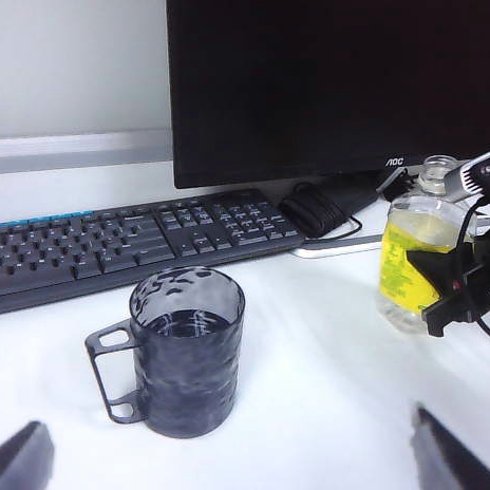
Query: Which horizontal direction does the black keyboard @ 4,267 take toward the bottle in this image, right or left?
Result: right
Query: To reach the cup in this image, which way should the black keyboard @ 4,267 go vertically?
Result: down
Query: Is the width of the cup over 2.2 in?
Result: yes
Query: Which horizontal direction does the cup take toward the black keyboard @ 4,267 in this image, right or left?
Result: left
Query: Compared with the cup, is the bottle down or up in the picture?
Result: up
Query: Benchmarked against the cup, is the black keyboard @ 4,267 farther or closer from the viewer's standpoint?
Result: farther
